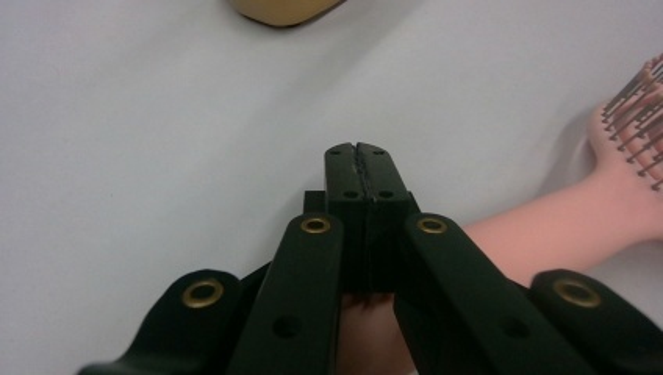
depth reading for the point at 451,94: 14.4 centimeters
the point at 222,172 depth (from camera): 13.1 centimeters
spatial distance the point at 624,232 to the point at 35,244: 19.2 centimeters
the point at 629,39 depth: 15.4 centimeters
the point at 624,232/the point at 35,244 farther from lens: the point at 35,244
the point at 96,163 distance from viewpoint: 13.6 centimeters
distance camera to the point at 326,247: 7.0 centimeters
